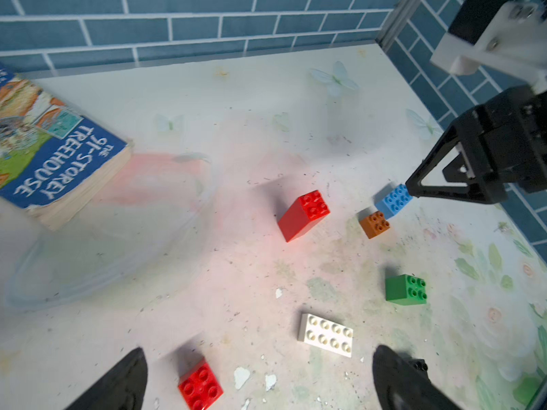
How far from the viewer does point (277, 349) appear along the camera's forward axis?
271 mm

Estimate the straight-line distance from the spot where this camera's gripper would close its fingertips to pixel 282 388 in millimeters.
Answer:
218

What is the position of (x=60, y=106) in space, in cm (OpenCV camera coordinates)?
(-26.9, -11.7, 28.1)

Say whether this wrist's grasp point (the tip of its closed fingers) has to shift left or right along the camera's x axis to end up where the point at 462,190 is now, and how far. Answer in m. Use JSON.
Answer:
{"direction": "right", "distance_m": 0.166}

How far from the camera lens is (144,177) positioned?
0.30 meters

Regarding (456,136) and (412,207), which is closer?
(456,136)

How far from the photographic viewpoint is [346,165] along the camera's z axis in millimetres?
428

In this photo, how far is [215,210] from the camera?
1.038 ft

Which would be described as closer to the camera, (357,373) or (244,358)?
(244,358)

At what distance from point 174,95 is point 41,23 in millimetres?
175

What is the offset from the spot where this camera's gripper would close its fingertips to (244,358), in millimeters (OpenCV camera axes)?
(-28, 111, 164)

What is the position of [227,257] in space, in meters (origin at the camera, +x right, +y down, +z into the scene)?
(-0.062, 0.066, 0.296)

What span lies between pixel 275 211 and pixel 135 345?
22.8cm

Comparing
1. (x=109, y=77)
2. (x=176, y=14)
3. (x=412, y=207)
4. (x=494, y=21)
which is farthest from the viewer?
(x=412, y=207)

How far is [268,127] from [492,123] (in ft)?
0.96

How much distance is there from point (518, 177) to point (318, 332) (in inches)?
8.81

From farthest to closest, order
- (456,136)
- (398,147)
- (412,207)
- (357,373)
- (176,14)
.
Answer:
1. (398,147)
2. (412,207)
3. (176,14)
4. (357,373)
5. (456,136)

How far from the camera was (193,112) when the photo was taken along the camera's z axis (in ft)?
1.22

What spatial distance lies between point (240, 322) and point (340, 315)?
0.453 feet

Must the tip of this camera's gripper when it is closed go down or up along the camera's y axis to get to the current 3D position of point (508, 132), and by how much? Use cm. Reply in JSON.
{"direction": "up", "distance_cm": 10.0}

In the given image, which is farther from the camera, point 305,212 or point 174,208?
point 174,208

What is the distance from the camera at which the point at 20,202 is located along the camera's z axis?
0.21 metres

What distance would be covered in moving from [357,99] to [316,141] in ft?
0.56

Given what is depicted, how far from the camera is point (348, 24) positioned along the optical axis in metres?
0.58

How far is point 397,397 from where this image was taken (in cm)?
7.6

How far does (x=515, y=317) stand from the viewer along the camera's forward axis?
0.41 metres

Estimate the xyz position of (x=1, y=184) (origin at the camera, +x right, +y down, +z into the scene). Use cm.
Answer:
(-27.8, -2.0, 22.0)
